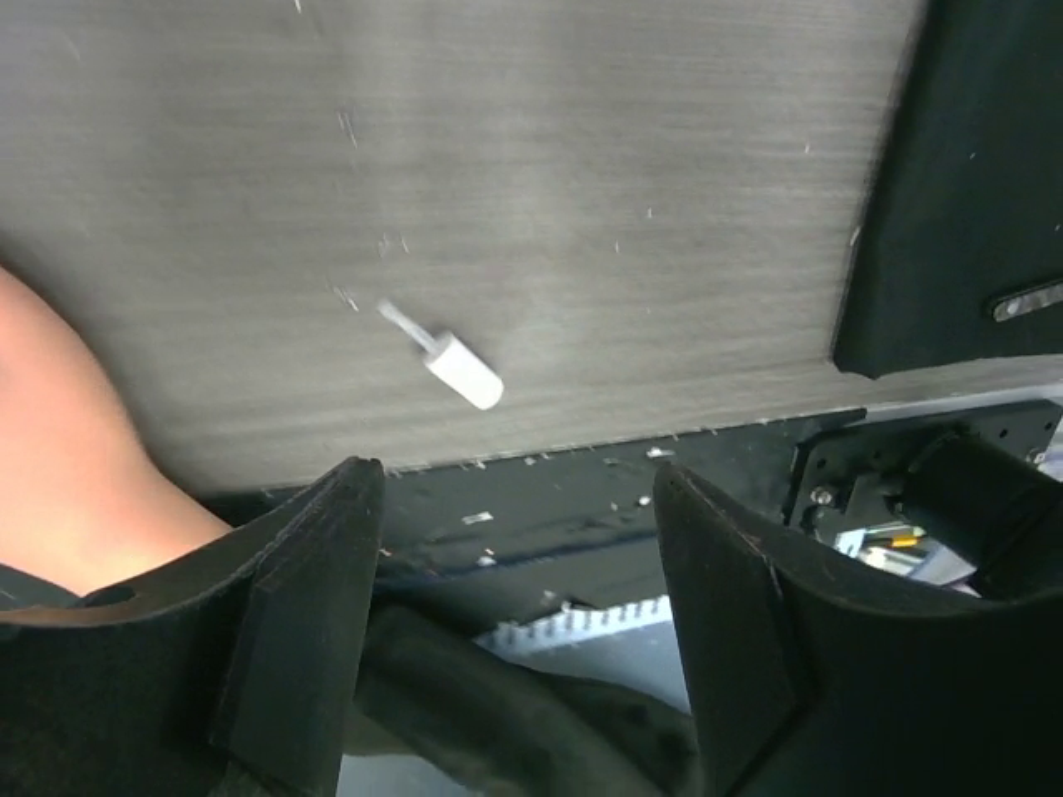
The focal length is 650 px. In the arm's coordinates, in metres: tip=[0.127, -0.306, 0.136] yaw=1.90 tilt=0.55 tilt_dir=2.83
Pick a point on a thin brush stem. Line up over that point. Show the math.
Thin brush stem: at (409, 324)
Where the gripper would land: (413, 320)
Offset right in the image ≈ -0.002 m
Offset up in the image ≈ -0.002 m
Image right, in the arm's axes = (cos(yaw), sin(yaw)) = (cos(1.90), sin(1.90)) = (-0.323, 0.946)
Image up, in the arm's axes = (-sin(yaw), cos(yaw)) = (-0.946, -0.323)
Move = offset right * image right + offset up * image up = -0.002 * (-0.323, 0.946) + (-0.002) * (-0.946, -0.323) = (0.003, -0.001) m
Goal = tip + move = (0.127, -0.306) + (0.003, -0.001) = (0.130, -0.307) m
Length of the move = sqrt(0.003^2 + (-0.001)^2) = 0.003 m
Lined up to begin with (within 0.02 m)? 0.003 < 0.02, so yes
